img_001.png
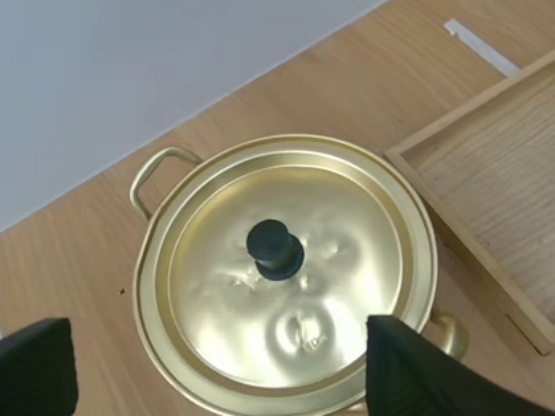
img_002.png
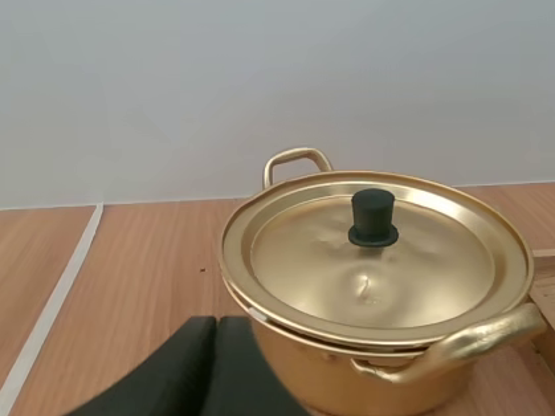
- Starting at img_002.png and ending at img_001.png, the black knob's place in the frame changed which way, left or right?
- left
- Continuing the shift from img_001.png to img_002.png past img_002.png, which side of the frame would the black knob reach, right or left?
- right
